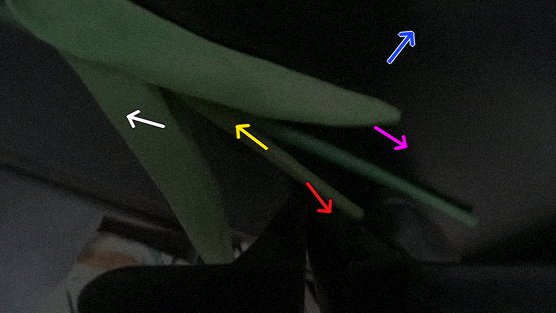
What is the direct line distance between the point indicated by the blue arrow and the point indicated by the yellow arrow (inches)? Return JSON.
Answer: {"value_in": 2.1}
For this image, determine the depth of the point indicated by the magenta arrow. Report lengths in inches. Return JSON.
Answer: {"value_in": 3.7}
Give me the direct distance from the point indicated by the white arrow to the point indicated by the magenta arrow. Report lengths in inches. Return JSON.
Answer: {"value_in": 3.5}
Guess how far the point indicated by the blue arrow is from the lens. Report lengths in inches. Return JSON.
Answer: {"value_in": 2.7}
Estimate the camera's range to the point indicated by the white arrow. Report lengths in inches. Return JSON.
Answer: {"value_in": 3.3}
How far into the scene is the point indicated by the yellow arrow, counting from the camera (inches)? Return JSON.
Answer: {"value_in": 3.4}
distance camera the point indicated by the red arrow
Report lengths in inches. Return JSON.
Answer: {"value_in": 3.4}
